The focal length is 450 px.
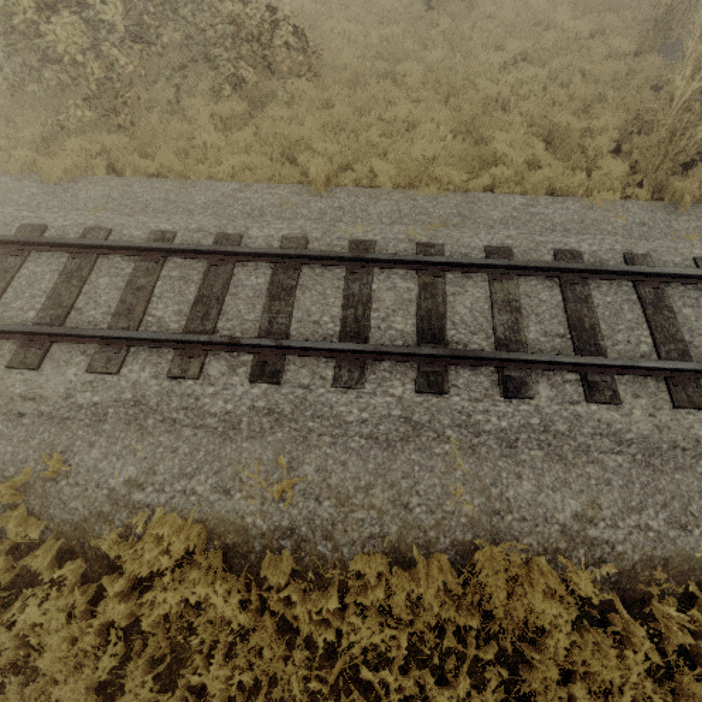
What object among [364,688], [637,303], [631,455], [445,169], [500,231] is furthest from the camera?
[445,169]

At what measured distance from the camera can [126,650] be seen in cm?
501

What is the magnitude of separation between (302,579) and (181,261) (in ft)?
15.2

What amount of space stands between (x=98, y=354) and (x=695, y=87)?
10.9m

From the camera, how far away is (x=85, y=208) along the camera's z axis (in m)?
7.65

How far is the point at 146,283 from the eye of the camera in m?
6.52

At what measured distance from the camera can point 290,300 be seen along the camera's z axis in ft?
20.7

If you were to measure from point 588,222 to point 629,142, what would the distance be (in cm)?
322

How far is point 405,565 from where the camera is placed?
16.7 ft

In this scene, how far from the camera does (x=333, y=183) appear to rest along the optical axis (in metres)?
7.85

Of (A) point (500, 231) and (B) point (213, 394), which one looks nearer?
(B) point (213, 394)

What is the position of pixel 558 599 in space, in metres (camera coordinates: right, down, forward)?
(2.12, 2.51, 4.71)

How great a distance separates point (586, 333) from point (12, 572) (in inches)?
289

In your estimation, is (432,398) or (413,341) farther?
(413,341)

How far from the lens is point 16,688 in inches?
188

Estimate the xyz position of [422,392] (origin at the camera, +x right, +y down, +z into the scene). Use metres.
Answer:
(0.88, 0.49, 5.58)

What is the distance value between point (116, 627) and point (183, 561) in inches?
38.8

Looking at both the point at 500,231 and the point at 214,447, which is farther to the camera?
the point at 500,231

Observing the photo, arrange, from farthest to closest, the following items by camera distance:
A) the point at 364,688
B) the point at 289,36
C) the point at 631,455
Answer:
the point at 289,36 → the point at 631,455 → the point at 364,688

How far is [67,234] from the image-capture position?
281 inches

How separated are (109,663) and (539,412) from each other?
5.17 meters

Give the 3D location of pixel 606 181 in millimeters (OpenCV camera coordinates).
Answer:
(4656, -3097, 7889)

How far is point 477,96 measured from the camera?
897 cm
